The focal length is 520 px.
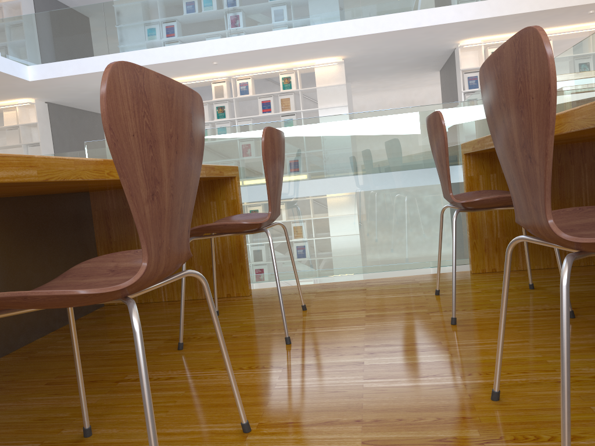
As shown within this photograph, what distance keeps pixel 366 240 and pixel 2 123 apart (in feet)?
36.2

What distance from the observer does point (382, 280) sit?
2444mm

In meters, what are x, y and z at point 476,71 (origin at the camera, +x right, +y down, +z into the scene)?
(2.76, -2.34, 7.97)

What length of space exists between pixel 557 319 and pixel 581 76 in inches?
71.2

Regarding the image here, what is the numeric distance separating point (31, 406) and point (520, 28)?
7.83 meters

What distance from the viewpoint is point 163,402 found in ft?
4.18

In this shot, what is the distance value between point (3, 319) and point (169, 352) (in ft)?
2.14

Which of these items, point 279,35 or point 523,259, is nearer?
point 523,259

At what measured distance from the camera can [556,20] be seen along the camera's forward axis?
707 cm

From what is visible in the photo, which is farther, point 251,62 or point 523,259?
point 251,62

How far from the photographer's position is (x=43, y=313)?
6.72ft

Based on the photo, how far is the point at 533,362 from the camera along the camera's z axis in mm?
1299

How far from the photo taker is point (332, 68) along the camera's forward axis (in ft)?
26.6

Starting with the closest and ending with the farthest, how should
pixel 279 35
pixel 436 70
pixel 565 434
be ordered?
1. pixel 565 434
2. pixel 279 35
3. pixel 436 70

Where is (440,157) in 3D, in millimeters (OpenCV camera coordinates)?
(482, -220, 1733)

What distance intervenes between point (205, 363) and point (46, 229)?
1032mm

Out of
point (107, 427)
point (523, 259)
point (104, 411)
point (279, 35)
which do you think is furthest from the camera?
point (279, 35)

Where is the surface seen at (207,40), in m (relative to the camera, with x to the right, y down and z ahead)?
(-1.24, -2.52, 7.13)

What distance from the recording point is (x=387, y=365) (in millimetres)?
1372

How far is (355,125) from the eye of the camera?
2425mm

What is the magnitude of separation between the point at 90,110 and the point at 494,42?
7.67 m

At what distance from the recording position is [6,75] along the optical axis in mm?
7213

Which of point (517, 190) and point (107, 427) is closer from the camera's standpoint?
point (517, 190)
